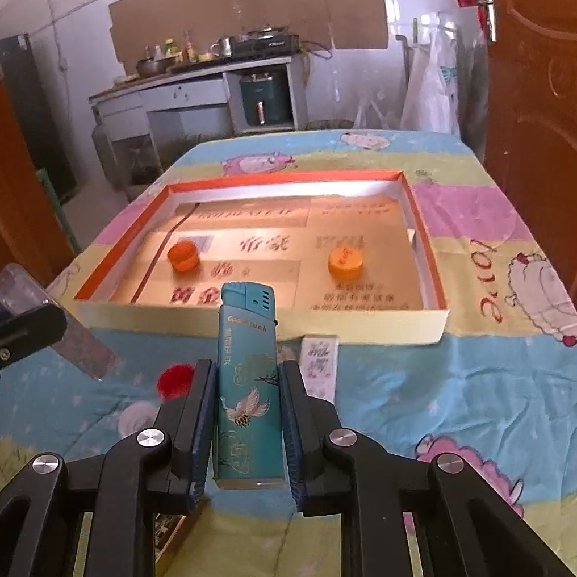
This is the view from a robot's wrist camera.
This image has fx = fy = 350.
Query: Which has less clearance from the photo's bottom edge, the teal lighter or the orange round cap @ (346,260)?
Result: the teal lighter
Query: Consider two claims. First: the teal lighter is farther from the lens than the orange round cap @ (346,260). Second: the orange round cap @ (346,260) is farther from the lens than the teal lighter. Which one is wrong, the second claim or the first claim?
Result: the first claim
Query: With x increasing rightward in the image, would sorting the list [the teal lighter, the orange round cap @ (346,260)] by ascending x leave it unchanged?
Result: yes
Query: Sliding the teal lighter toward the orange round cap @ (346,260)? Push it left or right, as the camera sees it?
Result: right
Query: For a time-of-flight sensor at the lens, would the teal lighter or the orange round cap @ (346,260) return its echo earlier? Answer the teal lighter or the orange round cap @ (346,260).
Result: the teal lighter
